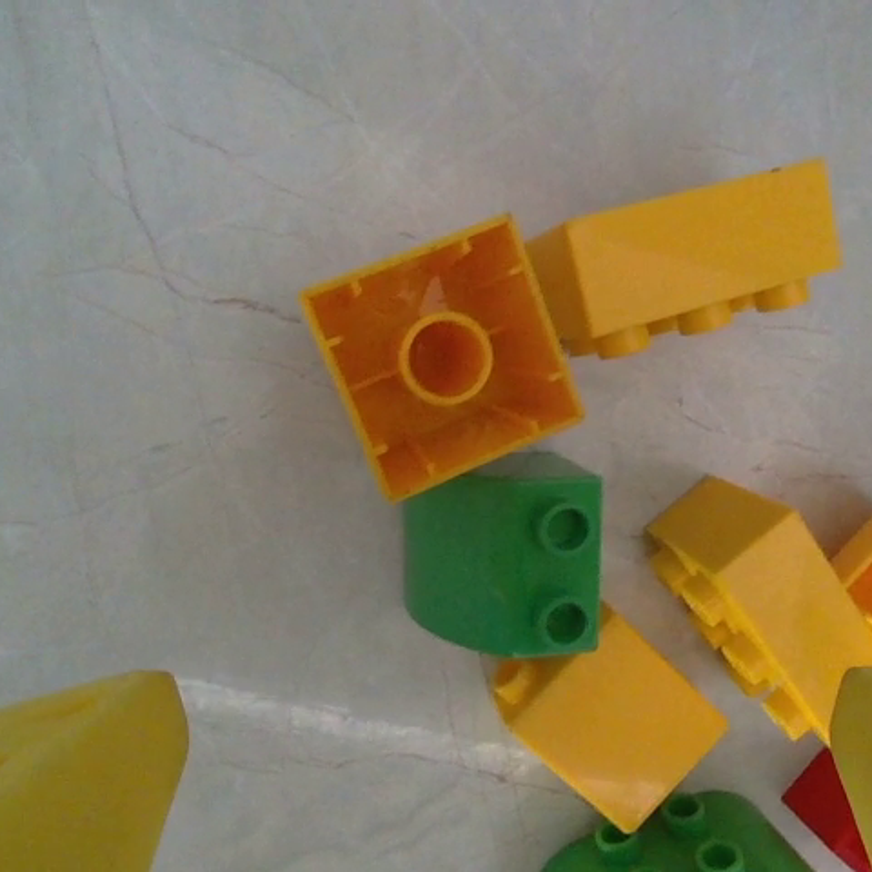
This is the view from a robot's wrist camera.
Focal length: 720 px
gripper axis vs the upturned orange brick near x=444, y=355: inside 2 centimeters? Write 1 for yes and 0 for no.
Answer:
0
how far ahead of the gripper tips is the rounded green brick near x=504, y=556 along its axis
Round it.
Answer:
approx. 3 centimeters
Gripper aimed at the long yellow brick near x=685, y=255, within 3 centimeters? Write 1 for yes and 0 for no.
Answer:
0
How far ahead of the fingertips, along the gripper's axis, is the long yellow brick near x=685, y=255? Round it.
Answer:
approx. 5 centimeters
How far ahead of your fingertips is the upturned orange brick near x=444, y=355, counting only the way the gripper faces? Round it.
Answer:
approx. 3 centimeters
